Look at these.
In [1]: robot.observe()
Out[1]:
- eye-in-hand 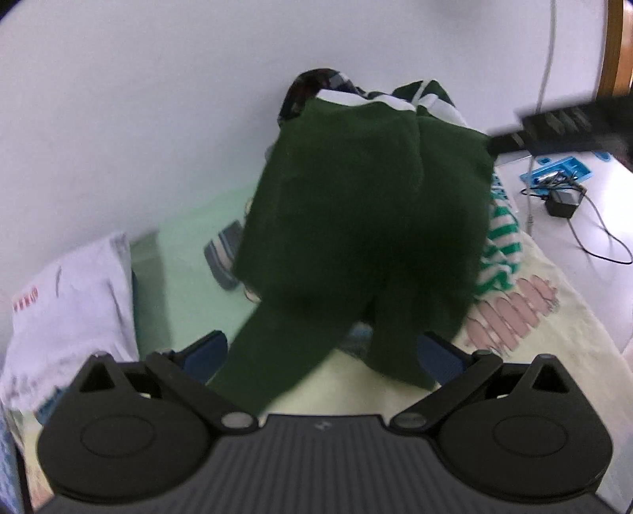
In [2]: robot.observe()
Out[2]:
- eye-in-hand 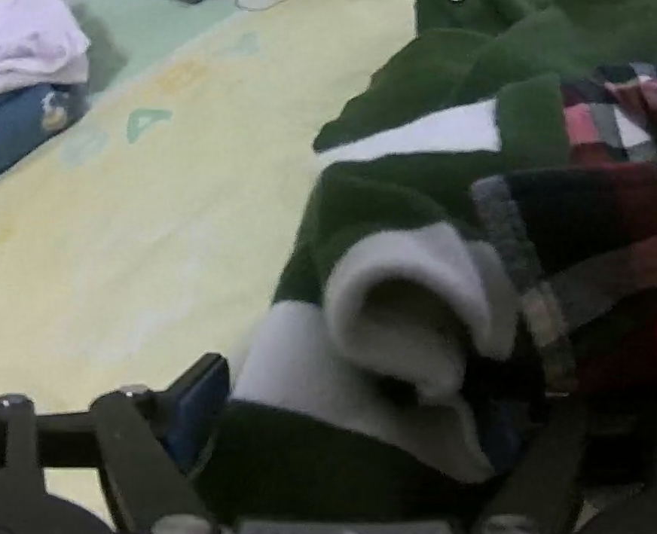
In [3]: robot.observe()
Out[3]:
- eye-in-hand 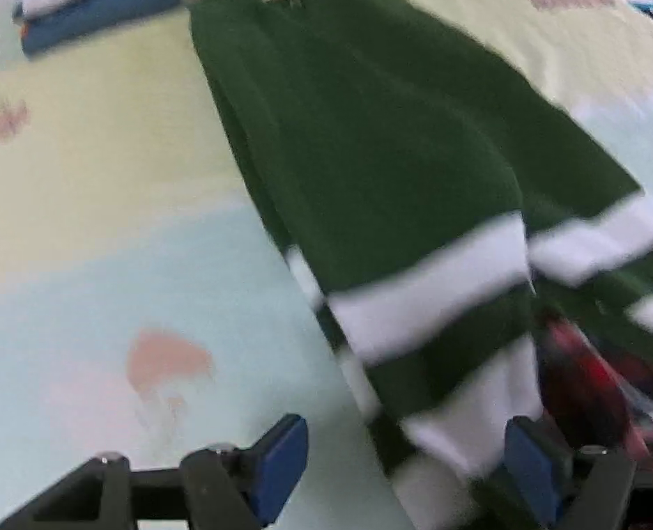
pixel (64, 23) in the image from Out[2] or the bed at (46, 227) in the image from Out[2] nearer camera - the bed at (46, 227) in the image from Out[2]
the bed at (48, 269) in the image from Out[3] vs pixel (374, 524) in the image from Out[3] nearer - pixel (374, 524) in the image from Out[3]
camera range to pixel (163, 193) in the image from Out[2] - 30.3 centimetres
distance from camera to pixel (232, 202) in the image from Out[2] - 28.1 centimetres
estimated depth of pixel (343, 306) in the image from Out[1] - 25.4 centimetres
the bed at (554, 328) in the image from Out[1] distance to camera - 22.3 centimetres
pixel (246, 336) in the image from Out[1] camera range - 27.2 centimetres
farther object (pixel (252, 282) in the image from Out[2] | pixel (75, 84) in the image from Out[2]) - pixel (75, 84) in the image from Out[2]
